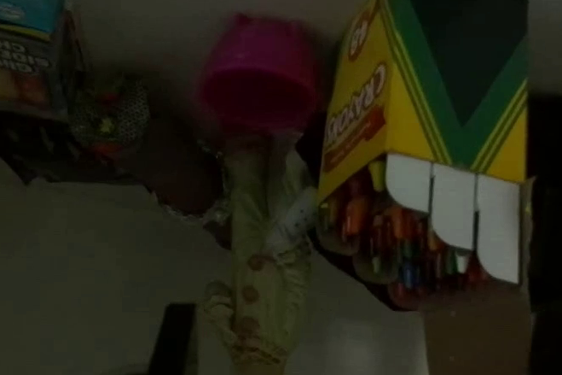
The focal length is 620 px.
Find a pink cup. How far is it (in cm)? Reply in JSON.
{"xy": [269, 104], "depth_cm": 32.0}
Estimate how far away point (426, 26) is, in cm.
23.0
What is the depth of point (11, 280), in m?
0.559
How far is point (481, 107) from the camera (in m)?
0.229
